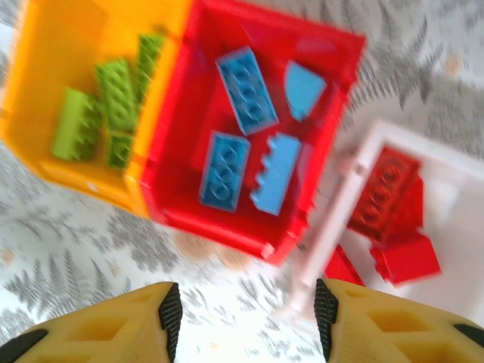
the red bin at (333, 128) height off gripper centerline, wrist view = 0.022 m up
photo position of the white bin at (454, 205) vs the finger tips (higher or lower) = higher
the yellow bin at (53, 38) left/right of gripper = left
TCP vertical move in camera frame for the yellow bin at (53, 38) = up
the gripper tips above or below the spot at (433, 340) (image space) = above
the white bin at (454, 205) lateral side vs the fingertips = right
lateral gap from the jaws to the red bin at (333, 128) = 0.058 m to the right
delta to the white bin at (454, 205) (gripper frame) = 0.185 m to the right; 0.056 m down; 0.153 m forward
